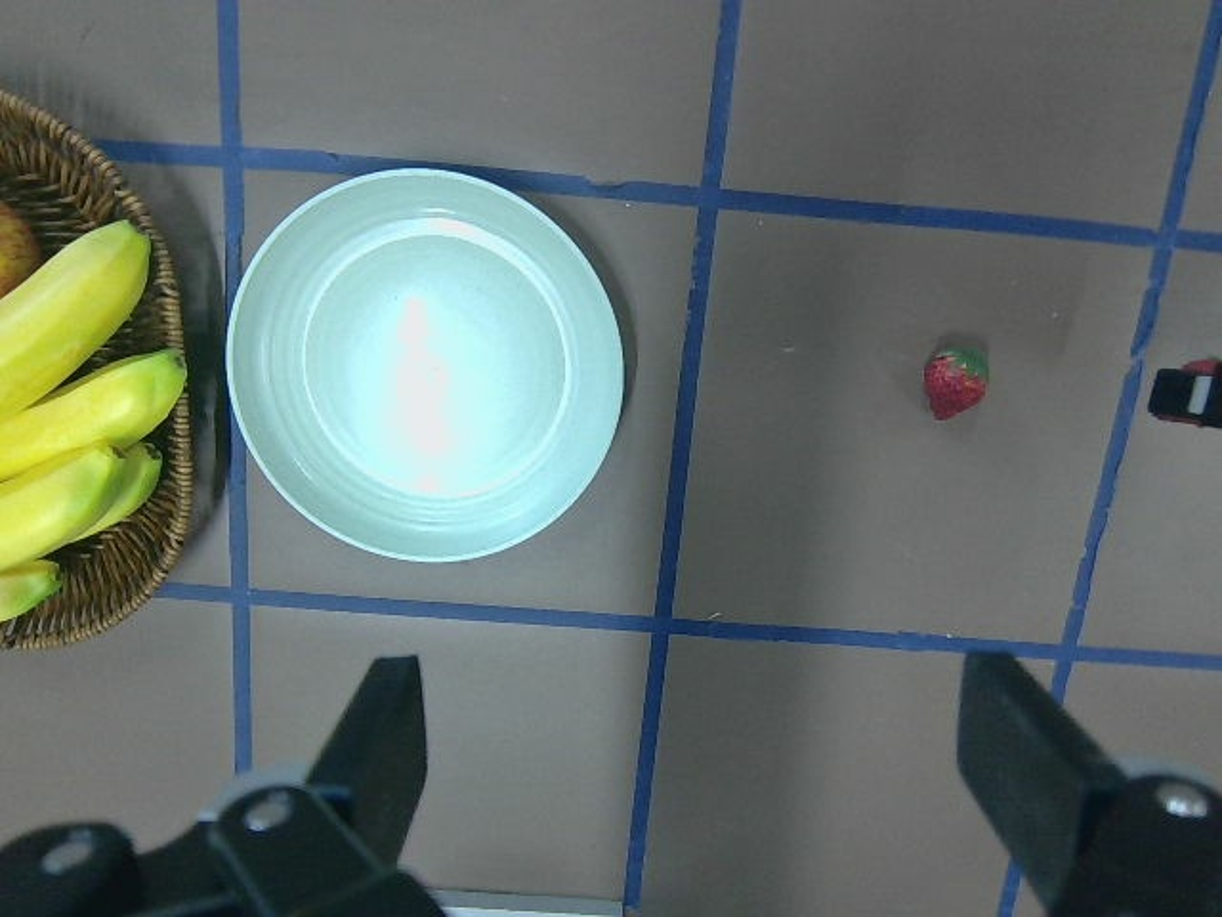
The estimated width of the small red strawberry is 0.029 meters.
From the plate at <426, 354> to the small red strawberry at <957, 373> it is 0.271 meters.
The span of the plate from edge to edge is 0.196 meters.
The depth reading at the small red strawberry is 0.451 meters.
